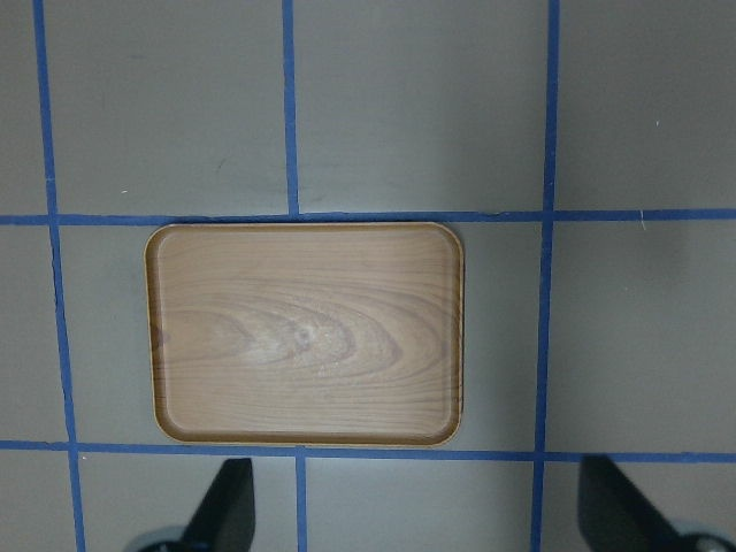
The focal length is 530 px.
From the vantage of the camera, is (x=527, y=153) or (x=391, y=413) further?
(x=391, y=413)

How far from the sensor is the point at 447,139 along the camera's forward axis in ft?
1.647

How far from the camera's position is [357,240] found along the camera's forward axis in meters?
0.517

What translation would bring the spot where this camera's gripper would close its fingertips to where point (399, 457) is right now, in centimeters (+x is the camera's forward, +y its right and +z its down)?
(38.5, 1.5, 12.8)

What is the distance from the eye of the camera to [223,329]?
536mm

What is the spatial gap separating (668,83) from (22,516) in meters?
0.794

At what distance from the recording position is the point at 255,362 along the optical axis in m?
0.539

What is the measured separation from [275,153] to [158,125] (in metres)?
0.118

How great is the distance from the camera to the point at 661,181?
496 mm

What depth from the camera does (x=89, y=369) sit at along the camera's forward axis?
55.1 centimetres

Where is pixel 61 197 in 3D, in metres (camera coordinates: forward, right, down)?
(0.530, -0.311, -0.078)

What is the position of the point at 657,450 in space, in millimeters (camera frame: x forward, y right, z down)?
(529, 283, 175)

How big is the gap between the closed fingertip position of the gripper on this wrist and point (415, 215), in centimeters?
37.2

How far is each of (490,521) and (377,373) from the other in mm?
195

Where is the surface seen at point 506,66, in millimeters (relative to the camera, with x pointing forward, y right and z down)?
(490, 123, -193)

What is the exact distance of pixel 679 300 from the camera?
509mm

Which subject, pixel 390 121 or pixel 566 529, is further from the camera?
pixel 566 529

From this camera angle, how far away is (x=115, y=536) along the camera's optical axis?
0.575 meters

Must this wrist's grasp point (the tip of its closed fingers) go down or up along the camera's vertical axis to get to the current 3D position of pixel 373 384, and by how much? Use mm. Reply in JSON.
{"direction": "down", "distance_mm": 52}

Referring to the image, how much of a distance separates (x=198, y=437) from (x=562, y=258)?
41.0 cm

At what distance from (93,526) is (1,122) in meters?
0.432

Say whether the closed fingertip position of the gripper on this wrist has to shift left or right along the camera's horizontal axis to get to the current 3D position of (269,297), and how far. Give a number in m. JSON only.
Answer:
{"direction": "left", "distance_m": 0.115}

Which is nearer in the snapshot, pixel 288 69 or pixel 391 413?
pixel 288 69

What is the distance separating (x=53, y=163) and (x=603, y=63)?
1.757 ft

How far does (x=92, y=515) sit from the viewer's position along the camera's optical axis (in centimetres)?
57.4
